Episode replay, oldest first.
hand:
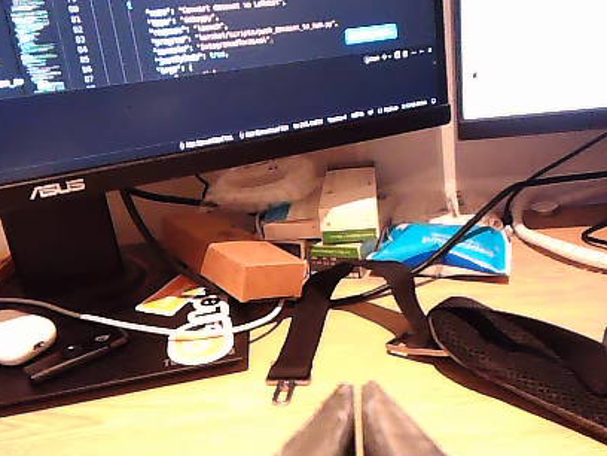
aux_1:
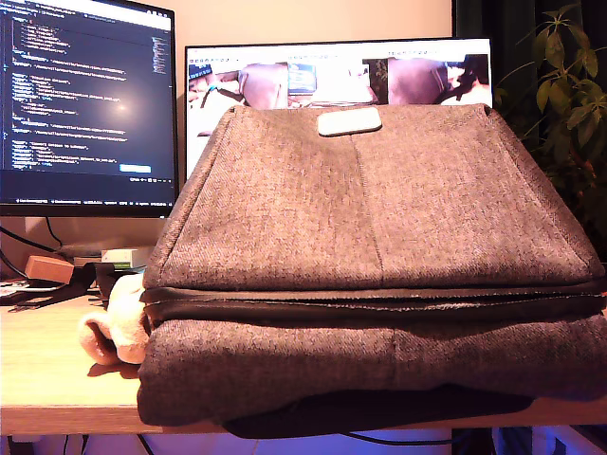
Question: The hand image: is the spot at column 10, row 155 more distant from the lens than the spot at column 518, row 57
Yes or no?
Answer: no

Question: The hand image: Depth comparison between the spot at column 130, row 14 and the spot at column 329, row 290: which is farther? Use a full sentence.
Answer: Seen from the camera, of the spot at column 130, row 14 and the spot at column 329, row 290 the further one is the spot at column 329, row 290.

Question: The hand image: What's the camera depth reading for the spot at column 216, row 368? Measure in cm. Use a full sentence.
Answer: Seen from the camera, the spot at column 216, row 368 lies at a depth of 46 centimetres.

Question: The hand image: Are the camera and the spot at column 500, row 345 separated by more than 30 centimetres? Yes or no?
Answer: yes

